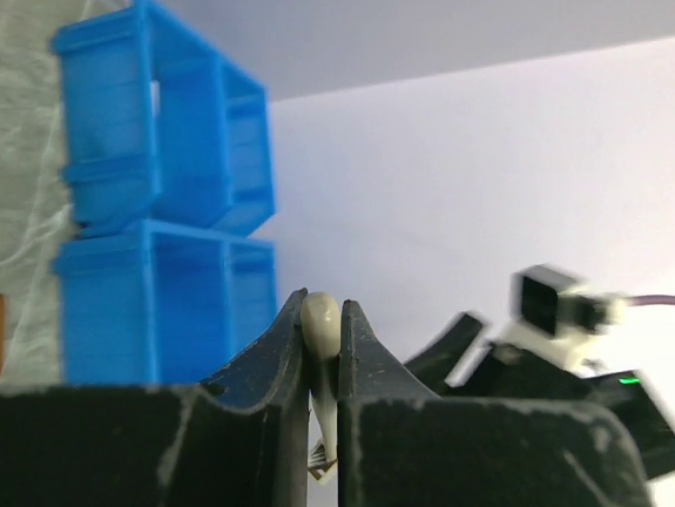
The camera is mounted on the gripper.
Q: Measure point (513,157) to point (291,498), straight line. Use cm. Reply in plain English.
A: The distance of point (513,157) from point (291,498) is about 77.9 cm.
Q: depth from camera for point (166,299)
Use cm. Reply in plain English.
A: Point (166,299) is at a depth of 58.0 cm.
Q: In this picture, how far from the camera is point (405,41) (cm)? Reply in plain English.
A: Point (405,41) appears at a camera distance of 71.2 cm.
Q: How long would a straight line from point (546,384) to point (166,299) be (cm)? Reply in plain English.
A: Measured in 3D, the distance from point (546,384) to point (166,299) is 45.5 cm.
